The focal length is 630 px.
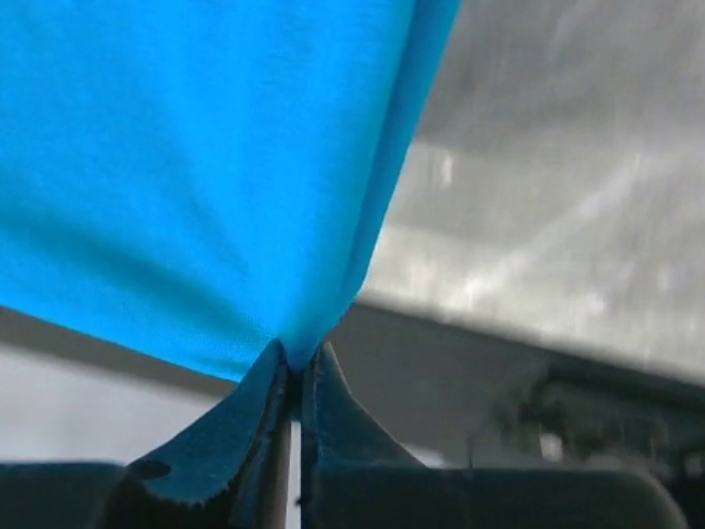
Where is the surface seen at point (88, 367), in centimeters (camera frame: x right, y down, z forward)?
(-14.9, 5.8, 34.3)

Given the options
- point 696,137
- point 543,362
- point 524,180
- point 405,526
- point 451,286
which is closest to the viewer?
point 405,526

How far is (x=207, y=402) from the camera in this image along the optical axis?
348 mm

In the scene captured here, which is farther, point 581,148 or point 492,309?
point 492,309

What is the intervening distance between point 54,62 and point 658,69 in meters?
0.171

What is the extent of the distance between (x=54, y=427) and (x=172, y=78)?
331 millimetres

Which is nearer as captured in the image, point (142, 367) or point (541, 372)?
point (541, 372)

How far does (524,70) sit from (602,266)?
8.3 cm

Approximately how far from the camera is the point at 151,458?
79mm

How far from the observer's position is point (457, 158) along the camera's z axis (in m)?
0.199

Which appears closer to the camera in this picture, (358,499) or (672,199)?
(358,499)

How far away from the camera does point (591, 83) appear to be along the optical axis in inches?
6.81

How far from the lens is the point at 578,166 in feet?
0.635

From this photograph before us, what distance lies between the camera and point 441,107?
7.35 inches

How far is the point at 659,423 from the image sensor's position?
27.3cm

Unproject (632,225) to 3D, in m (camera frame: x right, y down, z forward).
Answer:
(0.091, -0.013, 0.207)

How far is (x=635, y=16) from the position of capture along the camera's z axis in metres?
0.158

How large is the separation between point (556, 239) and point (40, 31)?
0.578 feet

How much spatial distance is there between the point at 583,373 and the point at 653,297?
54 millimetres

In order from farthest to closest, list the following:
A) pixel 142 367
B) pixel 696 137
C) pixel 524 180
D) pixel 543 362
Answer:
pixel 142 367, pixel 543 362, pixel 524 180, pixel 696 137

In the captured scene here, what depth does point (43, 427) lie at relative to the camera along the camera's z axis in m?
0.424

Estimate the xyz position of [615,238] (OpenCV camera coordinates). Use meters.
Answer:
(0.087, -0.009, 0.212)

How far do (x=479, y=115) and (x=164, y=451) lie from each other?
141 mm
